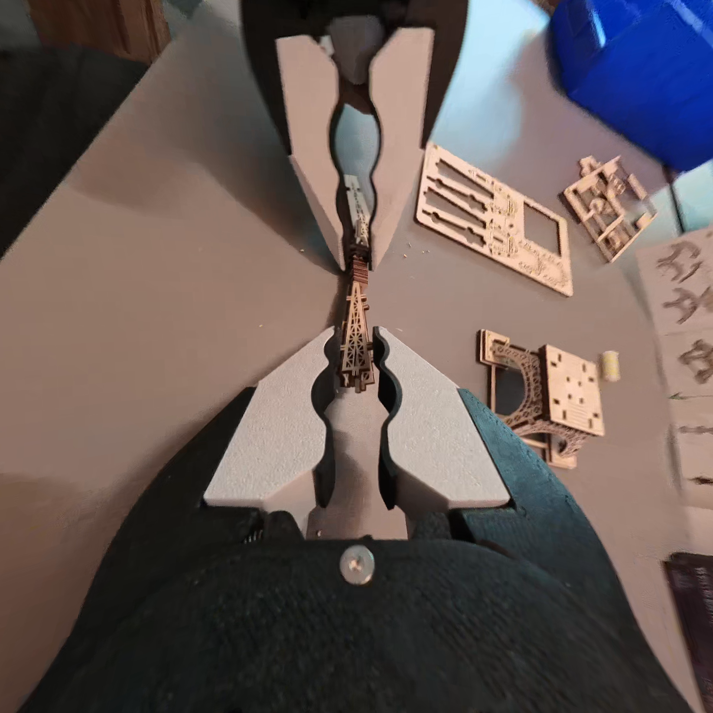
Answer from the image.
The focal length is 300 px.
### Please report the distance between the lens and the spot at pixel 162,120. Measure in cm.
17

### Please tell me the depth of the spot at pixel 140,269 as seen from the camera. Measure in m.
0.15

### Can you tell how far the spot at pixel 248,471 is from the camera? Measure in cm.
7

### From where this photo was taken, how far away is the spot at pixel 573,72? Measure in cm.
38

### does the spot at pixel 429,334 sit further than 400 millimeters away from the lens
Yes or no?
No

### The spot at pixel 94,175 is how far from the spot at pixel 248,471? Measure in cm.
18

